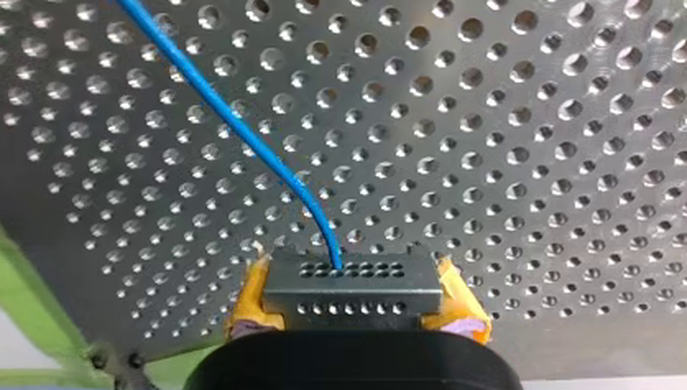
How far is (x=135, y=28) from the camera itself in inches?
8.07

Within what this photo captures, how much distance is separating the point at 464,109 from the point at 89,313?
0.872ft

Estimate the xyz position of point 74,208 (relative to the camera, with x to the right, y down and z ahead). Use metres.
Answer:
(-0.143, 0.007, 0.265)

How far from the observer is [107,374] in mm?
358

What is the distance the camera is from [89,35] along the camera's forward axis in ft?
0.682

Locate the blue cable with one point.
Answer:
(232,120)

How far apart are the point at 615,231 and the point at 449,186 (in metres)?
0.088

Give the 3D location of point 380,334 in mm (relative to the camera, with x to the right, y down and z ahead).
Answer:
(6, 24, 84)

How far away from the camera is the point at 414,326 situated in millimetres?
116

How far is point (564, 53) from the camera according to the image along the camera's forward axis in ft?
0.640

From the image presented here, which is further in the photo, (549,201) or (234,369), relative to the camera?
(549,201)

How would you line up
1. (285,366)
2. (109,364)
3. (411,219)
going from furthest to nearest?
(109,364) > (411,219) > (285,366)

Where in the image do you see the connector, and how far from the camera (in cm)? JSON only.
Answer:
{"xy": [352, 285], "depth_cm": 11.5}

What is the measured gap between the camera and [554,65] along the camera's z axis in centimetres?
19.8

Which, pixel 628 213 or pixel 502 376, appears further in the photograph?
pixel 628 213

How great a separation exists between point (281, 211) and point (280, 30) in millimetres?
92

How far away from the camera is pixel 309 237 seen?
0.264m

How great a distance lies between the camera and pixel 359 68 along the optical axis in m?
0.206

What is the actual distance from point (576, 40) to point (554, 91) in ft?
0.070
